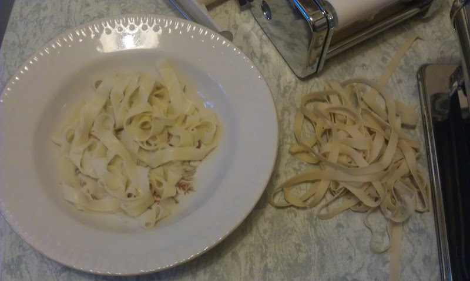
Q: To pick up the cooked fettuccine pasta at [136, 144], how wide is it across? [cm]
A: approximately 14.0 cm
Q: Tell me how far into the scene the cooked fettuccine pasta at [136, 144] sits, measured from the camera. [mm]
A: approximately 484 mm
